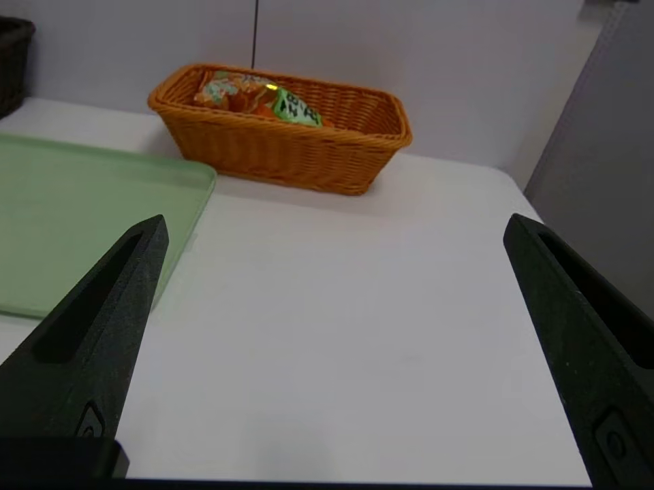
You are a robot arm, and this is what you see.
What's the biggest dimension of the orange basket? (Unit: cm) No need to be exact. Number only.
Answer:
26
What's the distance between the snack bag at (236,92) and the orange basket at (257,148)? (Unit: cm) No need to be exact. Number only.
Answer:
10
